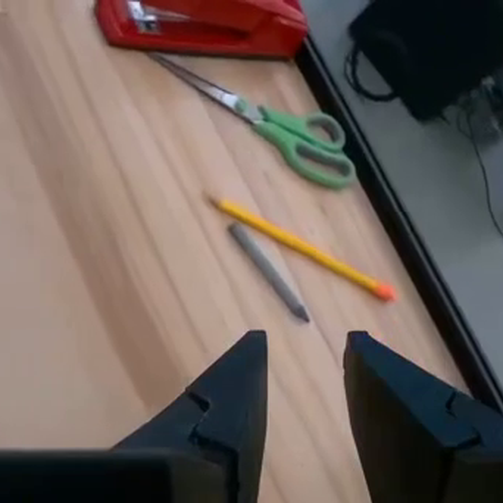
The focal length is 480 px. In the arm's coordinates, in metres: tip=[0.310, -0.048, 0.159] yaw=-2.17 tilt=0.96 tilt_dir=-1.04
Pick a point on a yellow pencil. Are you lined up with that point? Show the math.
Yellow pencil: at (381, 289)
Where the gripper would land if it went straight down: (105, 439)
Error right in the image ≈ 0.207 m
Error up in the image ≈ 0.134 m
Image right, in the arm's axes = (cos(yaw), sin(yaw)) = (cos(-2.17), sin(-2.17)) = (-0.564, -0.826)
Image up, in the arm's axes = (-sin(yaw), cos(yaw)) = (0.826, -0.564)
Move = error right × image right + error up × image up = 0.207 × (-0.564, -0.826) + 0.134 × (0.826, -0.564) = (-0.006, -0.247) m
Target = tip + move = (0.310, -0.048) + (-0.006, -0.247) = (0.304, -0.295) m
Distance to move = √((-0.006)² + (-0.247)²) = 0.247 m
Lined up (within 0.02 m)? 0.247 ≥ 0.02, so no
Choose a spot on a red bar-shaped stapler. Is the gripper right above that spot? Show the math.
Red bar-shaped stapler: at (231, 28)
Where the gripper would land if it went straight down: (105, 439)
Error right in the image ≈ 0.045 m
Error up in the image ≈ 0.320 m
Image right, in the arm's axes = (cos(yaw), sin(yaw)) = (cos(-2.17), sin(-2.17)) = (-0.564, -0.826)
Image up, in the arm's axes = (-sin(yaw), cos(yaw)) = (0.826, -0.564)
Move = error right × image right + error up × image up = 0.045 × (-0.564, -0.826) + 0.320 × (0.826, -0.564) = (0.239, -0.218) m
Target = tip + move = (0.310, -0.048) + (0.239, -0.218) = (0.549, -0.266) m
Distance to move = √(0.239² + (-0.218)²) = 0.323 m
Lined up (within 0.02 m)? 0.323 ≥ 0.02, so no
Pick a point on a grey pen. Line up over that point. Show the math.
Grey pen: at (241, 236)
Where the gripper would land if it went straight down: (105, 439)
Error right in the image ≈ 0.073 m
Error up in the image ≈ 0.142 m
Image right, in the arm's axes = (cos(yaw), sin(yaw)) = (cos(-2.17), sin(-2.17)) = (-0.564, -0.826)
Image up, in the arm's axes = (-sin(yaw), cos(yaw)) = (0.826, -0.564)
Move = error right × image right + error up × image up = 0.073 × (-0.564, -0.826) + 0.142 × (0.826, -0.564) = (0.076, -0.140) m
Target = tip + move = (0.310, -0.048) + (0.076, -0.140) = (0.386, -0.188) m
Distance to move = √(0.076² + (-0.140)²) = 0.159 m
Lined up before moving (within 0.02 m)? 0.159 ≥ 0.02, so no
